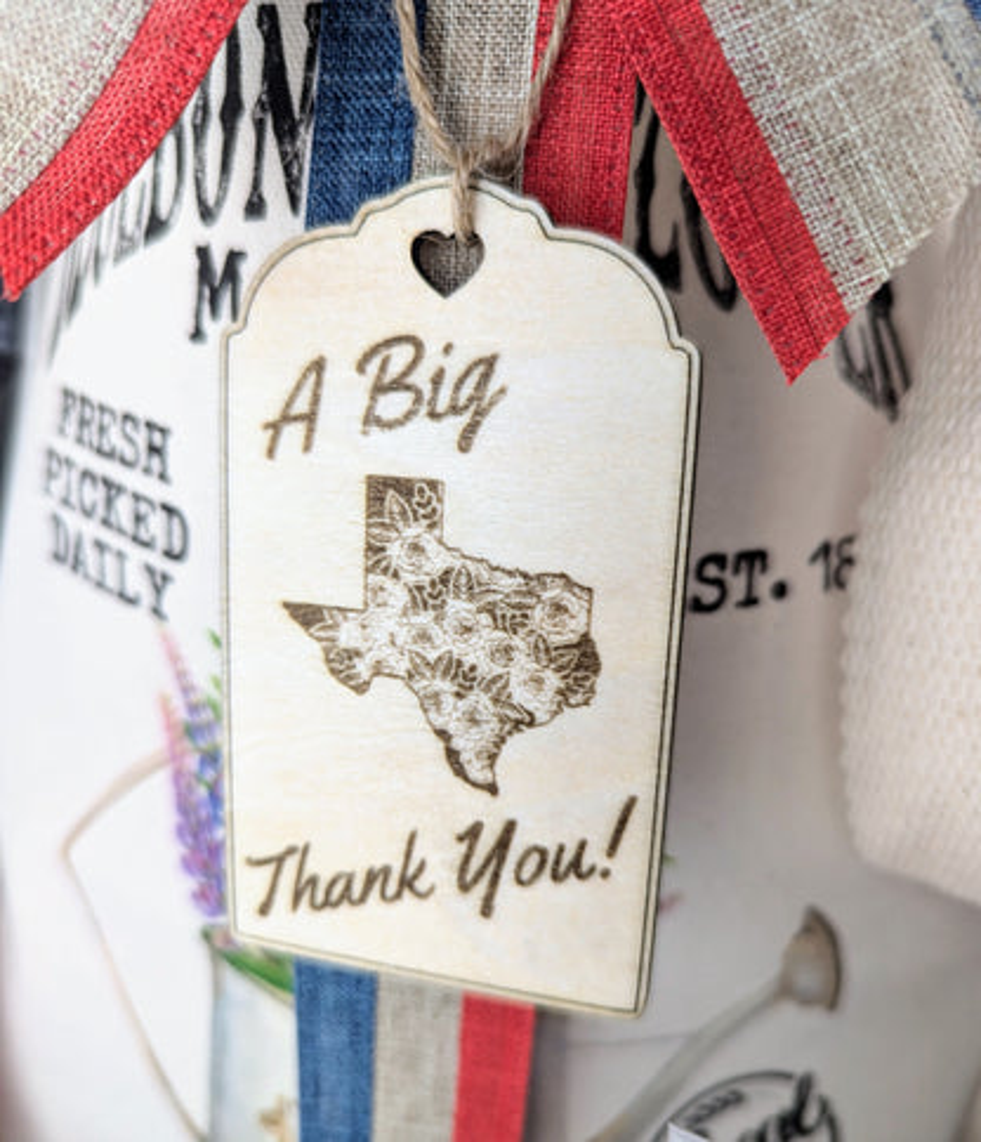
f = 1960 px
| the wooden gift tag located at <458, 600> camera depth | 221 mm. |
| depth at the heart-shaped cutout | 217 mm. |
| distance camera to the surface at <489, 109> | 219 mm. |
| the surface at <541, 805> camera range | 224 mm. |
